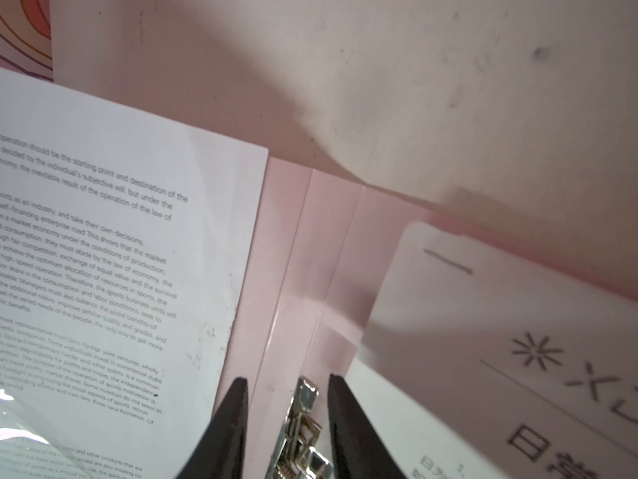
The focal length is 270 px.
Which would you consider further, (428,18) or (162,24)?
(162,24)

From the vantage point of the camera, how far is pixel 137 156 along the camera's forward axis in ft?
0.372

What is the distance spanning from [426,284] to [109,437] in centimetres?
21.1

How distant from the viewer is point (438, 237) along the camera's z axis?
0.294 ft

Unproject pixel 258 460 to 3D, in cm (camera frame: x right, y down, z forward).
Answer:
(-3.6, 12.1, 15.4)

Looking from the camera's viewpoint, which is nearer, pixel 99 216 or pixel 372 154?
pixel 372 154

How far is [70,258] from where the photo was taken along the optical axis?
126 millimetres

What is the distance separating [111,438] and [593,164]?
25.5 centimetres

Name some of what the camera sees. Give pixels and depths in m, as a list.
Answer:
- metal clip [302, 423]: 0.131 m

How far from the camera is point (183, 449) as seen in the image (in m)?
0.162

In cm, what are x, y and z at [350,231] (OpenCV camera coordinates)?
(1.1, -0.3, 10.6)

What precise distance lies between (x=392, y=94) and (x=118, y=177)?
0.402 ft

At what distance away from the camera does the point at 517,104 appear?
7.5cm

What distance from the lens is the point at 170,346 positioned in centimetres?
14.2

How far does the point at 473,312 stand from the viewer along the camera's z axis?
0.286ft

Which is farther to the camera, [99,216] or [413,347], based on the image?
[99,216]

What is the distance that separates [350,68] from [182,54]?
0.123m

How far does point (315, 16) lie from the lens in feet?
0.337
